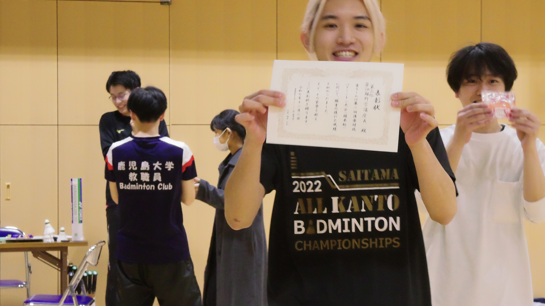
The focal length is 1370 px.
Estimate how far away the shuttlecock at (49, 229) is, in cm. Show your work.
Edge pixels: (48, 219), (47, 243)
Actual size ≈ 14.3 cm
Size in pixels = √((48 − 47)² + (243 − 219)²) = 24 px
Depth = focal length × actual size ÷ size in pixels = 1370 × 14.3 ÷ 24 = 816.3 cm
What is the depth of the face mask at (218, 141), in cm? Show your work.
Edge pixels: (227, 127), (226, 151)
Actual size ≈ 13.1 cm
Size in pixels = √((227 − 226)² + (151 − 127)²) = 24 px
Depth = focal length × actual size ÷ size in pixels = 1370 × 13.1 ÷ 24 = 747.8 cm
